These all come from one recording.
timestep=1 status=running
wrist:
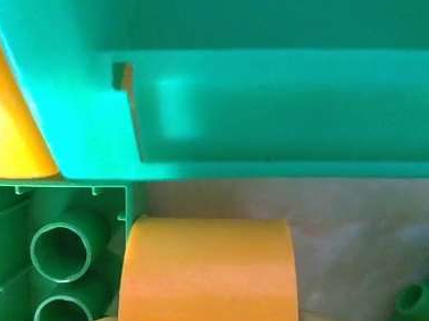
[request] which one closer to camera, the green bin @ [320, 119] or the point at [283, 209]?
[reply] the green bin @ [320, 119]
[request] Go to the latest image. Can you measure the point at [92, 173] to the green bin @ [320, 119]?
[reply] around 4.1 cm
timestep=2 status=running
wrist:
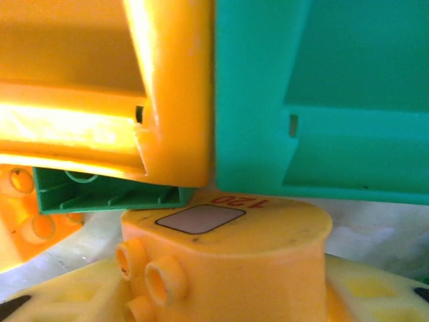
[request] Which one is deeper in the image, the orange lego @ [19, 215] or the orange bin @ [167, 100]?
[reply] the orange lego
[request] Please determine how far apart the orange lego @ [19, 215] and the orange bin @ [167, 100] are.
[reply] around 7.0 cm
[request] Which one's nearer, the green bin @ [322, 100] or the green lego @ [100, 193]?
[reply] the green bin
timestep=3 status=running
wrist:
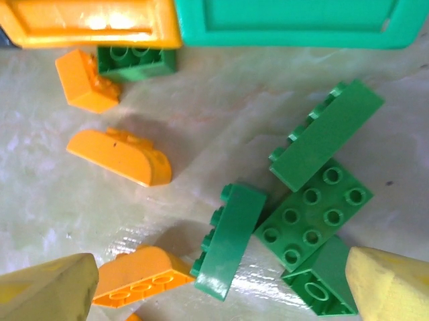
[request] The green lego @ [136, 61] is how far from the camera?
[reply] around 17.3 cm
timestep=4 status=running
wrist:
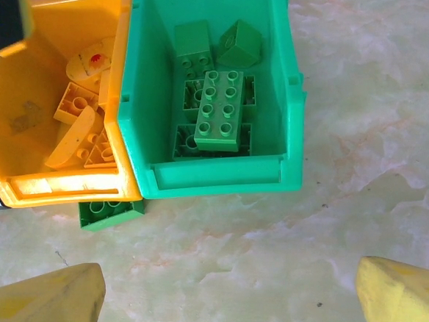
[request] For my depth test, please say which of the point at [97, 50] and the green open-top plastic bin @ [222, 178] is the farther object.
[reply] the point at [97, 50]
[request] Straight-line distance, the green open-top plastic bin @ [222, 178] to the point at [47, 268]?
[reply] around 17.8 cm
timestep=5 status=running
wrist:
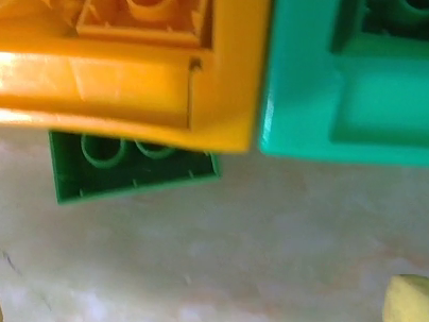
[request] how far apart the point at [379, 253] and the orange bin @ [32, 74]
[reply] around 11.3 cm
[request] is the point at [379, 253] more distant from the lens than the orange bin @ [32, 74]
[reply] yes
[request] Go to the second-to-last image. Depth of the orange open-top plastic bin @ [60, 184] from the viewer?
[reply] around 22.3 cm
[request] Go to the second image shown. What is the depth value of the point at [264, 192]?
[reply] around 6.4 cm
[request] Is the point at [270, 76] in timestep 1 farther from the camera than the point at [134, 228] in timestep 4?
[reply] no
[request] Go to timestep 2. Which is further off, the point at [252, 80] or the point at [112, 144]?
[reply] the point at [112, 144]
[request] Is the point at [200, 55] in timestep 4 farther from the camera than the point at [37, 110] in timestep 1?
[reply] yes
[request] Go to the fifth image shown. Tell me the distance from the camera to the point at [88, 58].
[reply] around 9.2 cm
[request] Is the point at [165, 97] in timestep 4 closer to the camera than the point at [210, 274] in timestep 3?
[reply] no
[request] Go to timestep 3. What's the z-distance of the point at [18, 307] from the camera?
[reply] around 6.0 cm
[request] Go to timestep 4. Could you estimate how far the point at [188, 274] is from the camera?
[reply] around 22.5 cm
